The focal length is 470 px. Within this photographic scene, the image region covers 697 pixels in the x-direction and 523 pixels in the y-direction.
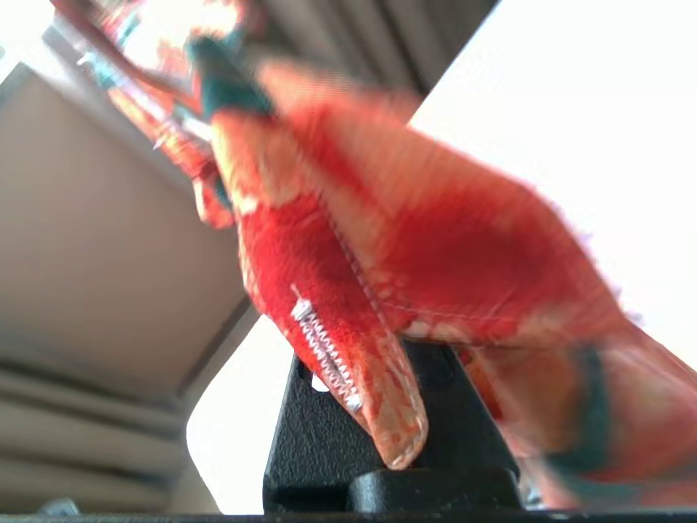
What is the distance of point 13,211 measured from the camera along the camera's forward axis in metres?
1.206

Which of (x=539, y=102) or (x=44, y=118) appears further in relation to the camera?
(x=44, y=118)

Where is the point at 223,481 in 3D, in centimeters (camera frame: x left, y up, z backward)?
(22.0, -38.6, -79.9)

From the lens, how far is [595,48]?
84.4 cm

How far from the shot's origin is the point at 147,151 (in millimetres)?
1442

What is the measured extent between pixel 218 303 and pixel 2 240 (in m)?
0.739

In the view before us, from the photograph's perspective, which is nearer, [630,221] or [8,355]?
[630,221]

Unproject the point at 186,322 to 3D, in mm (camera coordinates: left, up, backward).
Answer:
(594, -225, -1666)

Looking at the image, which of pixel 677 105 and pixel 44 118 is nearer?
pixel 677 105

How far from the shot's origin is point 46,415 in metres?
1.220

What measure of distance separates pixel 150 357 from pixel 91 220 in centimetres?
51.9

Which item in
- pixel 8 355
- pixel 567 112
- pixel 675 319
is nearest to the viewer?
pixel 675 319

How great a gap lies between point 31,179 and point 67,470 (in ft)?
2.725

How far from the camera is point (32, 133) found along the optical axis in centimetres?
120.8

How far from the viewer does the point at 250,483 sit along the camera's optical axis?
0.750 metres

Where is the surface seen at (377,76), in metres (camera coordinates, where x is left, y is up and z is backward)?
(-0.100, 0.670, -1.697)

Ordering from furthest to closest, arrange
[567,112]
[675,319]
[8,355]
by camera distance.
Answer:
1. [8,355]
2. [567,112]
3. [675,319]

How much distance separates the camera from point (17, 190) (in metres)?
1.206

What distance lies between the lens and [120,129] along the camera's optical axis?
1373mm

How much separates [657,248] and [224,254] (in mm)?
1400

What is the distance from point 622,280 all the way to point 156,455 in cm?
147.4

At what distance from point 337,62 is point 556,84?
88.8cm

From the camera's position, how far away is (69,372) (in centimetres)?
130.7
